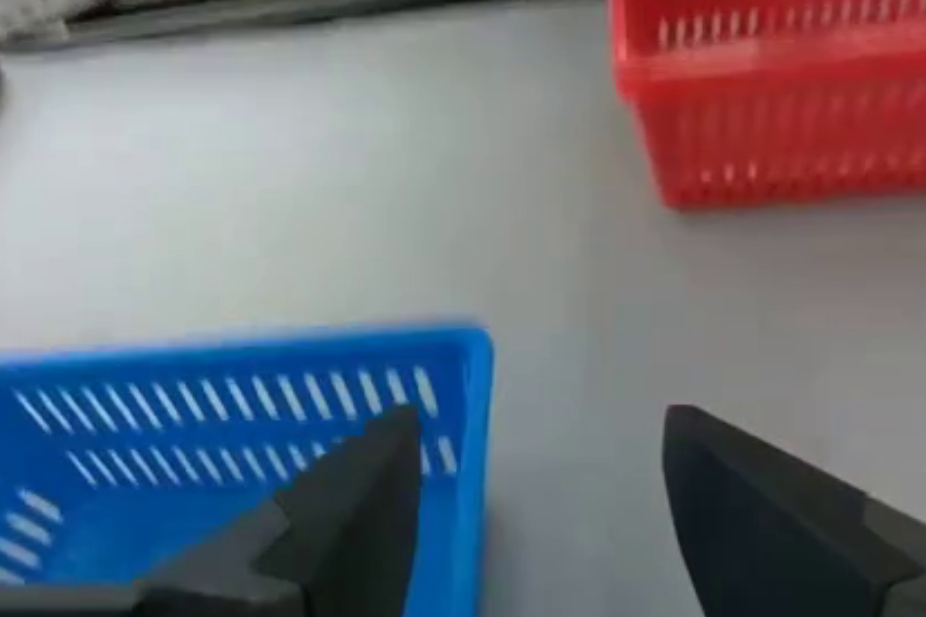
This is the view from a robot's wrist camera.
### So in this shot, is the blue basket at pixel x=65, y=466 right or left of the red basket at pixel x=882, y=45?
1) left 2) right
1

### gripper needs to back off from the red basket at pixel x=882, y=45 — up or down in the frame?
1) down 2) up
1

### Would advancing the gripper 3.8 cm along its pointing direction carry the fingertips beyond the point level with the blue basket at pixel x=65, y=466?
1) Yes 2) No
2

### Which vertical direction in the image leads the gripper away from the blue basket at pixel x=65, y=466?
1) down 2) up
2

